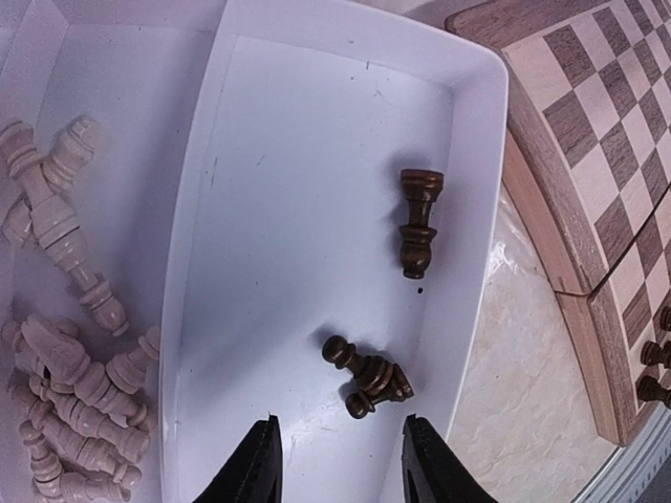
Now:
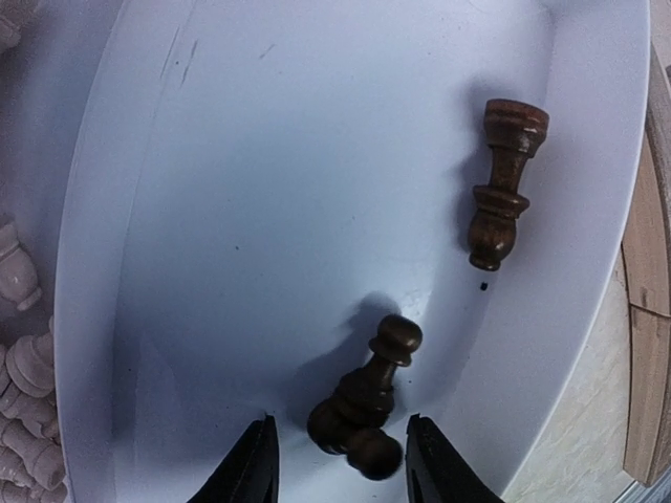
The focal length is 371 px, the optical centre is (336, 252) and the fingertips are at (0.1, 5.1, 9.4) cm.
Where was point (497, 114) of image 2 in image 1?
[406, 179]
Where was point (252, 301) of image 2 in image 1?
[268, 316]
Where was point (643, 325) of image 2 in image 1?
[568, 306]
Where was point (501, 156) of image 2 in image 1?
[412, 205]
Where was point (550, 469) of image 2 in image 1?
[519, 434]
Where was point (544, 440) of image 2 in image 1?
[504, 407]
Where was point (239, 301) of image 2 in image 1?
[260, 317]
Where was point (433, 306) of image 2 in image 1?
[386, 308]
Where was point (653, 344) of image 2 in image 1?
[580, 319]
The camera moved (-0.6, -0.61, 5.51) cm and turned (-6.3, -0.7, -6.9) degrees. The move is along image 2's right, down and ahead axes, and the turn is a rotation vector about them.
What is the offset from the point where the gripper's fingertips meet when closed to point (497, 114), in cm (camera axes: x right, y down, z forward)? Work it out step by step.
Match in image 1: (406, 179)
Lens distortion: too large to triangulate
Depth ~ 8.0 cm
Right of the camera ~ 3.9 cm
Down from the camera ~ -3.3 cm
Offset = (right, down, depth) - fingertips = (3.9, -3.3, 8.0) - (0.1, 5.1, 9.4) = (3.8, -8.4, -1.4) cm
If I closed now, would that point be between the fingertips? no
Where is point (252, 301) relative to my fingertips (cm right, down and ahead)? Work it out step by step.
Match in image 1: (268, 316)
Lens distortion: small
Corrected for the turn = (268, 316) rotated by (6.3, 0.7, 6.9) degrees = (269, 266)
Shift in y = 266 - 301 = -35 px
Pixels from centre = 266 - 252 = 14 px
Depth = (focal length * move down - pixels from centre * move ahead) / shift = (371 * (-0.61) - 14 * 5.51) / (-35) = (-226.31 - 77.14) / (-35) = -303.45 / (-35) = 8.7 cm
Right of the camera = (x - centre x) * depth / focal length = (252 - 336) * 8.7 / 371 = -2.0 cm
Down from the camera = (y - centre y) * depth / focal length = (301 - 252) * 8.7 / 371 = 1.1 cm
Offset = (right, down, depth) - fingertips = (-2.0, 1.1, 8.7) - (0.1, 5.1, 9.4) = (-2.1, -4.0, -0.7) cm
If I closed now, would that point be between the fingertips? no
